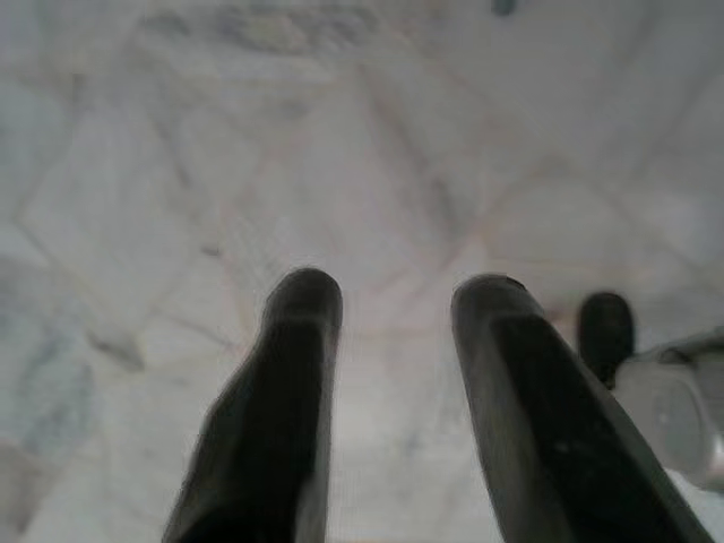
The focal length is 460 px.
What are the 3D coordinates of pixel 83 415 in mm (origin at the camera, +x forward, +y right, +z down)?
(802, -487, 252)

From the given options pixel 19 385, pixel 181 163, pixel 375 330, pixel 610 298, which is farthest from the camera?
pixel 19 385

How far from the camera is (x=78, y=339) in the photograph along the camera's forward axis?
80.0cm

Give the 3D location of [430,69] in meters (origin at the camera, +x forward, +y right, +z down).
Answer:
(0.643, 0.092, -0.278)

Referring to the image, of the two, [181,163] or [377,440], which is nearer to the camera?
[377,440]

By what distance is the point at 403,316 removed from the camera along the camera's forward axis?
25.72 inches

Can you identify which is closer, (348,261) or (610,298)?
(610,298)

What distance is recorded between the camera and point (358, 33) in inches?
26.18

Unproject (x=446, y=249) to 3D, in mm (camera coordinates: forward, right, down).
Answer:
(639, 112, -28)

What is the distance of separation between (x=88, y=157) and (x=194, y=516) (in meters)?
0.91

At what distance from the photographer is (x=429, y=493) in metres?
0.65

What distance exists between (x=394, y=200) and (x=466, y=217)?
0.10 m

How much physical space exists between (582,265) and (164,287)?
2.046 ft

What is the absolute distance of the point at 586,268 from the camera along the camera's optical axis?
0.60m

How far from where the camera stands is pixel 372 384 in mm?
663

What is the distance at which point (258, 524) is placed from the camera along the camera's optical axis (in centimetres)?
6.2

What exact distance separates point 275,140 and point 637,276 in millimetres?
530

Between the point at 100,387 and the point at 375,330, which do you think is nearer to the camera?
the point at 375,330

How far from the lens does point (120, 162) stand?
0.79 metres

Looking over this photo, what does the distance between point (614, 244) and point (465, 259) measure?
0.19 metres

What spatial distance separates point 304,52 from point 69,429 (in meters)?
0.75

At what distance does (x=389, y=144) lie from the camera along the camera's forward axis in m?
0.65

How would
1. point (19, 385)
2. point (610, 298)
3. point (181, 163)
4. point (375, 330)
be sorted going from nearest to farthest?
point (610, 298), point (375, 330), point (181, 163), point (19, 385)
